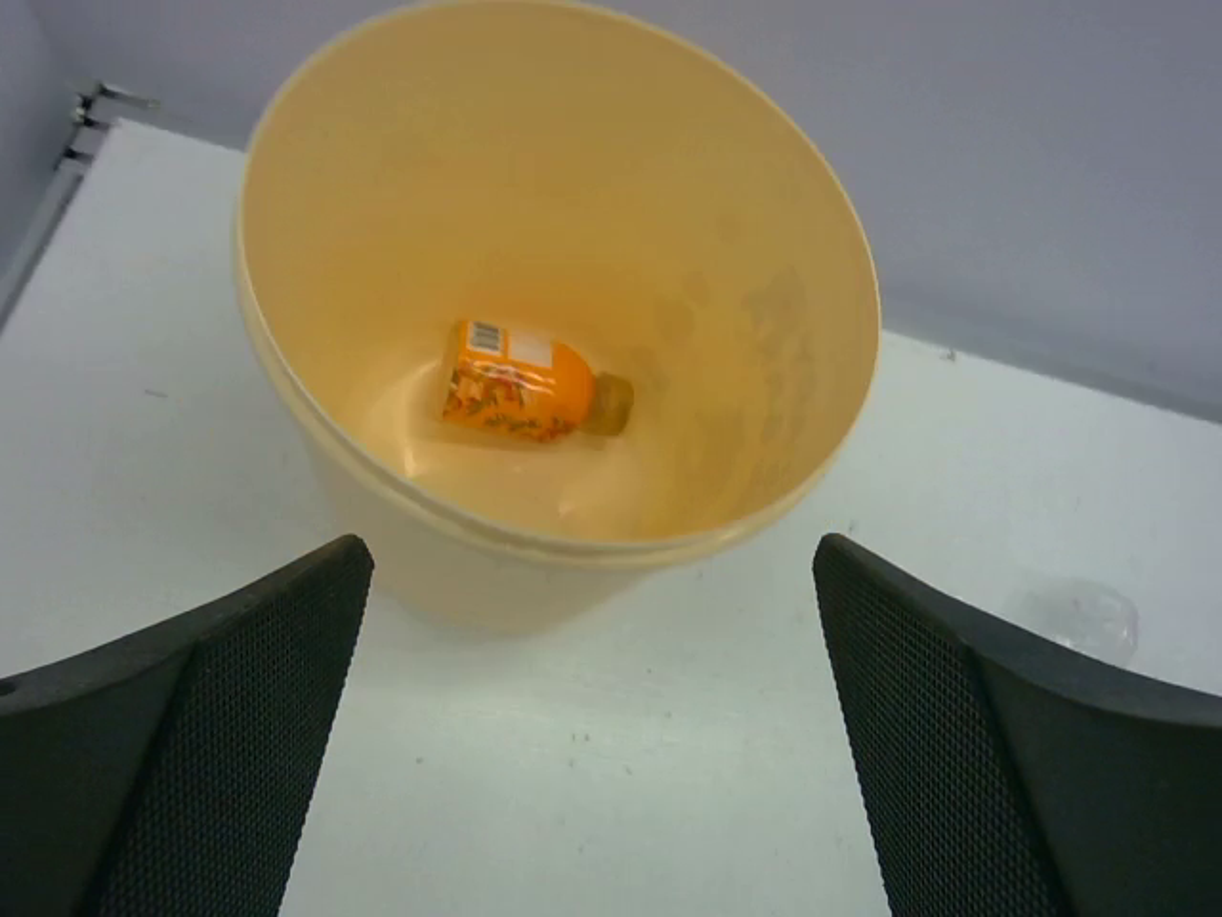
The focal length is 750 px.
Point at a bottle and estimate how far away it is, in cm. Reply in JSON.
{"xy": [524, 386], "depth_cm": 43.9}
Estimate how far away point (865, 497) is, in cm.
55.2
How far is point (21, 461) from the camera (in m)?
0.409
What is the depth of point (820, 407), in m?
0.308
